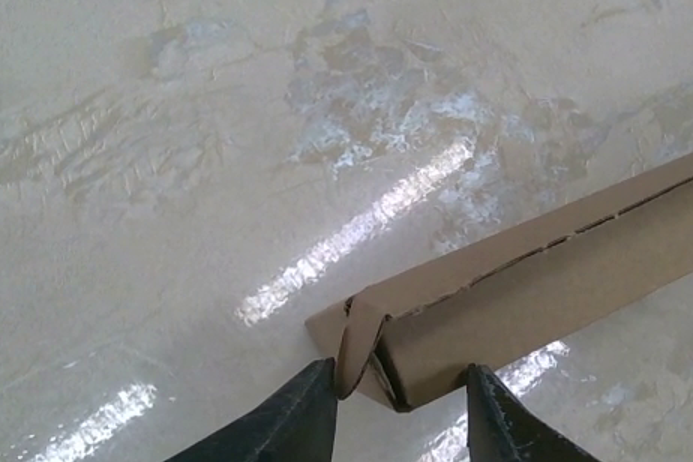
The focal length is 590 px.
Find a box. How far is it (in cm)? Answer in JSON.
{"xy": [618, 251], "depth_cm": 17.7}
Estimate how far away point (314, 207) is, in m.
0.28
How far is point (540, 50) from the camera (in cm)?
32.7
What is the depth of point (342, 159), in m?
0.29
